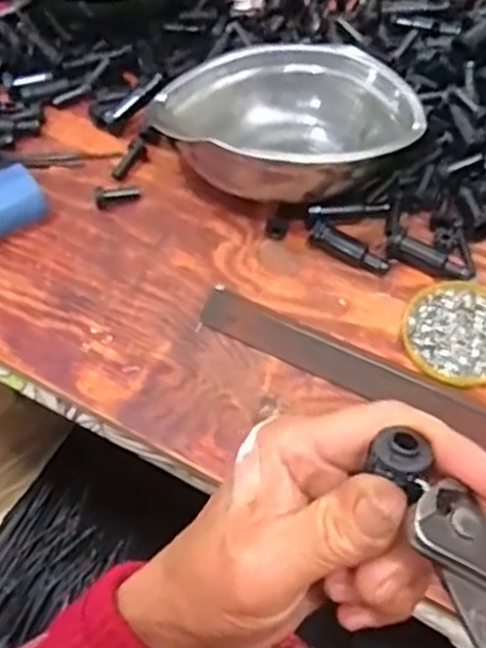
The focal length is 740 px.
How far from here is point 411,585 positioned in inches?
9.54

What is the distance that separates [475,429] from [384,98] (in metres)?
0.265

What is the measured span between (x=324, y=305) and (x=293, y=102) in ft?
0.652

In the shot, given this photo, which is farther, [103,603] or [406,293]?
[406,293]

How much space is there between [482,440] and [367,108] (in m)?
0.275

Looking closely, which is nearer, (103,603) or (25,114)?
(103,603)

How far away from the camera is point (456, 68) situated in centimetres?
64.2

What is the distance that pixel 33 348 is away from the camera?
566 millimetres

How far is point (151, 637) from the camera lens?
0.288 m

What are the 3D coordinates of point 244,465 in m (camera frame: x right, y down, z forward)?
(0.001, 0.051, 0.270)

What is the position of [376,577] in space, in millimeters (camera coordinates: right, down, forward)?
(43, 81, 237)

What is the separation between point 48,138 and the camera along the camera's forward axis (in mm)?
691

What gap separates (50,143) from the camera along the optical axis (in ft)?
2.264

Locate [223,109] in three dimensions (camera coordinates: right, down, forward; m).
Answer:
(-0.017, -0.189, 0.653)

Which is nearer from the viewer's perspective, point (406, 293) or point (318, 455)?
point (318, 455)

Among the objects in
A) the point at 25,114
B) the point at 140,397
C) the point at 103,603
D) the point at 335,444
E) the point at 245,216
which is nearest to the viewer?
the point at 335,444

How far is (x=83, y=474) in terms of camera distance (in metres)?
1.149

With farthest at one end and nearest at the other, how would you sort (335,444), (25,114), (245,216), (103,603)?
(25,114)
(245,216)
(103,603)
(335,444)

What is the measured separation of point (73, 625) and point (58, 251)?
372mm

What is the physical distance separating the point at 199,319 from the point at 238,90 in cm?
21.7

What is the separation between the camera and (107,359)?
0.553 meters

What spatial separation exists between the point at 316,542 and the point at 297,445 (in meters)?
0.035

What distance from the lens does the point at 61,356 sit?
55.9cm
